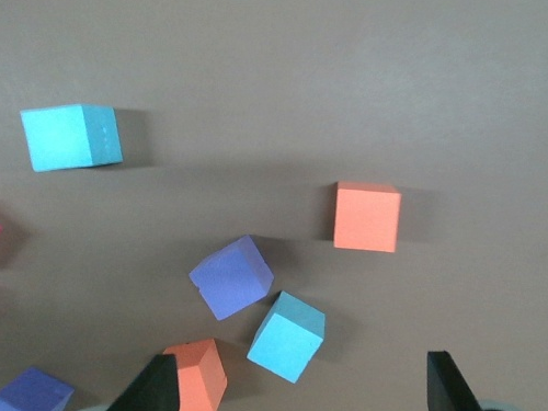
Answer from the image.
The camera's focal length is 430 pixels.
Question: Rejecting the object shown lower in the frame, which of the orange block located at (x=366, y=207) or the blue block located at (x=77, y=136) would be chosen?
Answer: The blue block.

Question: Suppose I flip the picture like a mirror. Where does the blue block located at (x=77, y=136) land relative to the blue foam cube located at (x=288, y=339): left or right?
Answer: Right.

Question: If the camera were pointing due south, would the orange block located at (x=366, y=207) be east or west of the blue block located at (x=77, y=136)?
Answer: West.

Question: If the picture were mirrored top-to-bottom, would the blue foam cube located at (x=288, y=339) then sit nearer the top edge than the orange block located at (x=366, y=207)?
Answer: Yes.

